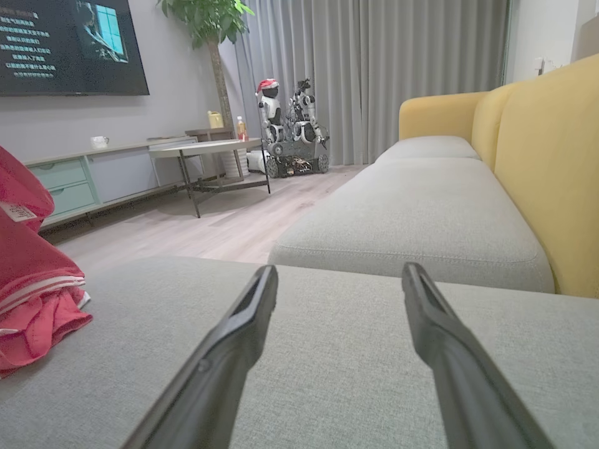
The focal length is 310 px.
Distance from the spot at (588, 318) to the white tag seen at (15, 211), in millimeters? That's roughly 629 millimeters.
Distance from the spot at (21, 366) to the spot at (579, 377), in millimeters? That's roughly 506 millimeters.
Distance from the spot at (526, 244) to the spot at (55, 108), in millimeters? That's roughly 2830 millimeters.
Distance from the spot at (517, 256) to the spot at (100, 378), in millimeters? That's roughly 598 millimeters.
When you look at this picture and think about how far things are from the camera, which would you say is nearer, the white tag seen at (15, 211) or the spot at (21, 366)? The nearer one is the spot at (21, 366).
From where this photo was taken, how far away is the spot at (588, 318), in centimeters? 26.6 centimeters, roughly.
